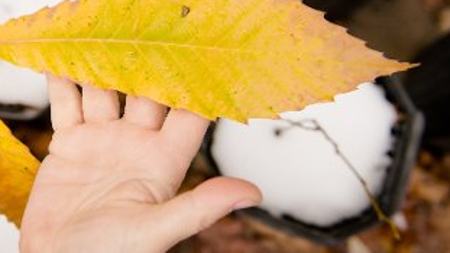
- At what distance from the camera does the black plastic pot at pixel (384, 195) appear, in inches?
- 22.1 in
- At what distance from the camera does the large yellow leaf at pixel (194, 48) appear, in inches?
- 14.2 in
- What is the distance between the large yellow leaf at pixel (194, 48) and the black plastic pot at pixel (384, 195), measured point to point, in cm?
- 27.5 cm
